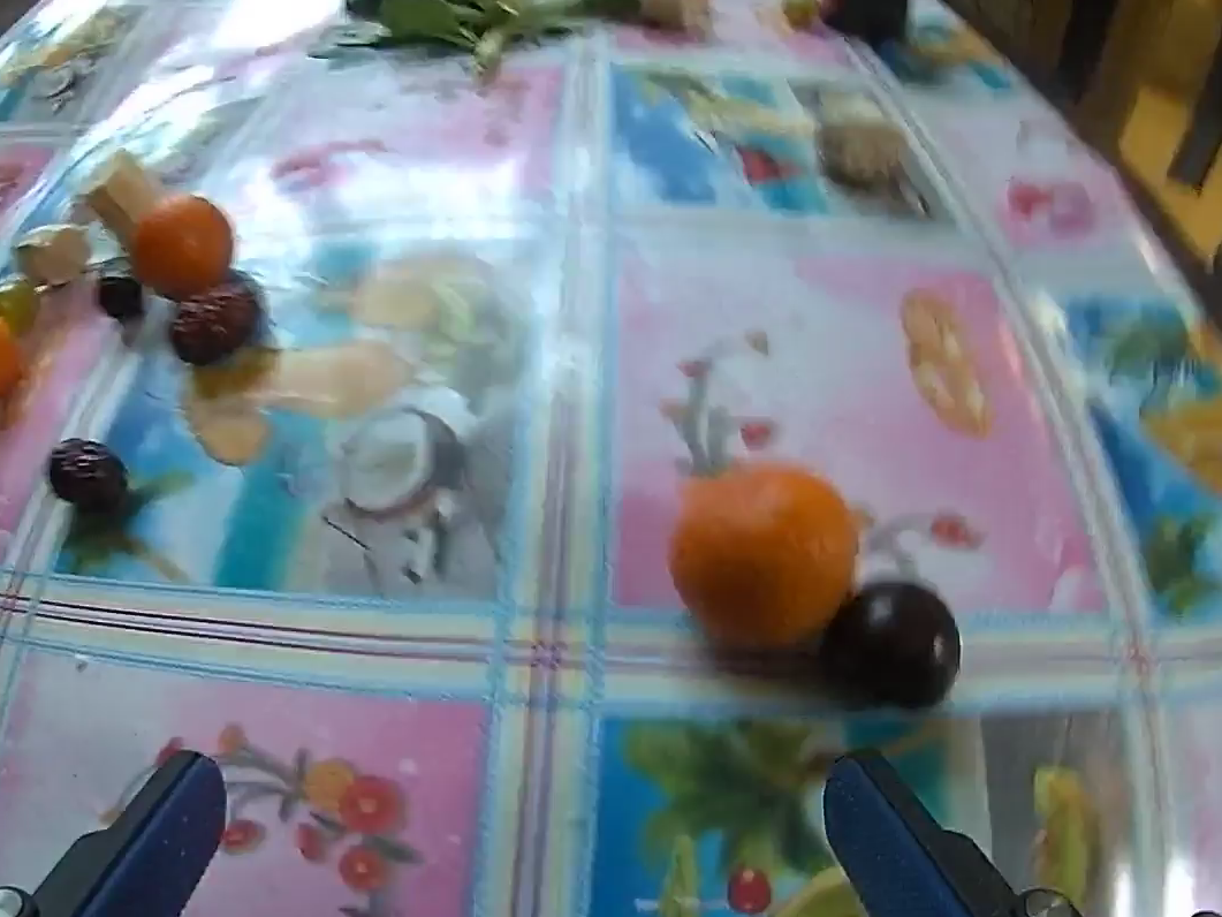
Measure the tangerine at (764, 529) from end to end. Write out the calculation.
Physical span: about 3.5 cm
Endpoints: (764, 462), (764, 648)
Apparent span = 648 - 462 = 186 px
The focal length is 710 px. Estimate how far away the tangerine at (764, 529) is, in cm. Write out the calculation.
Depth = focal length * physical span / apparent span = 710 * 3.5 / 186 = 13.4 cm
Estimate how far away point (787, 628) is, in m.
0.125
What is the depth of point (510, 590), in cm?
15.2
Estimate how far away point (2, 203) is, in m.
0.284
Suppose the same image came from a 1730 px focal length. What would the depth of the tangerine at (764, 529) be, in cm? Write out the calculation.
Depth = focal length * physical span / apparent span = 1730 * 3.5 / 186 = 32.6 cm
